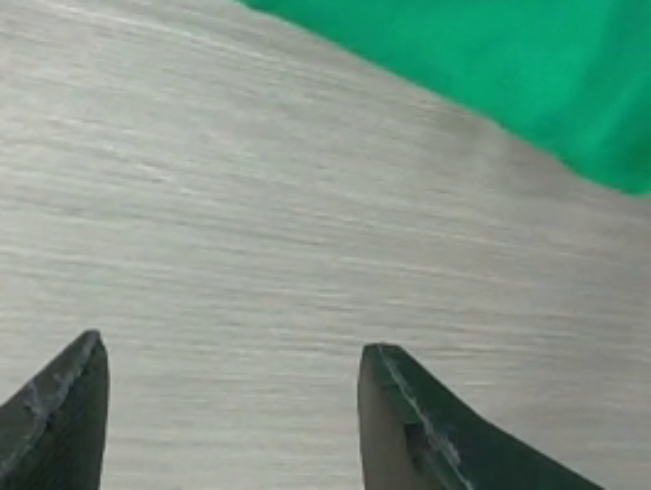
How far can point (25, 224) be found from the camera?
0.29 meters

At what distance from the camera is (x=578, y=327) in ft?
1.46

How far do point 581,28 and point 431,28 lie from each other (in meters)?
0.05

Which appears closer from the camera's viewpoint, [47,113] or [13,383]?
[47,113]

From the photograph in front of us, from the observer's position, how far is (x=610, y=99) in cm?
33.7

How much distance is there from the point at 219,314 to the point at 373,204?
0.225 ft

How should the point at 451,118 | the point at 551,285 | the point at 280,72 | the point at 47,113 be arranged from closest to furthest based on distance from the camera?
the point at 47,113
the point at 280,72
the point at 451,118
the point at 551,285

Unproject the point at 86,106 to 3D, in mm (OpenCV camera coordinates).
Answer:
(-71, -41, 281)

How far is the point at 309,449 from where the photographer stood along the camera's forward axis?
15.69 inches

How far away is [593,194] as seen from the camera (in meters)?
0.41

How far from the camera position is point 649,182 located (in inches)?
14.30

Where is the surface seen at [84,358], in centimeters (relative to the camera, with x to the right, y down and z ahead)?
(-3.3, 1.5, 12.8)

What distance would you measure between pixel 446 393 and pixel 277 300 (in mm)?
238

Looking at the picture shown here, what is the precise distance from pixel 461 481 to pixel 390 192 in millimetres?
269

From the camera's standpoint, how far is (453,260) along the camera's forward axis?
1.264ft

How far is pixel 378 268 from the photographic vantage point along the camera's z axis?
36.8 cm

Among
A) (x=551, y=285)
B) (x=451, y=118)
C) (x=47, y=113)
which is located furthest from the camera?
(x=551, y=285)

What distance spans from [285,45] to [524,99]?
0.08 m

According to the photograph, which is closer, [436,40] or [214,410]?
[436,40]

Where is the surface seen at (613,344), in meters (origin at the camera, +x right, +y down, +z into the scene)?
(0.135, 0.047, 0.464)

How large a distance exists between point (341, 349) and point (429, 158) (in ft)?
0.27

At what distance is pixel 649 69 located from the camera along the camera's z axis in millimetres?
341
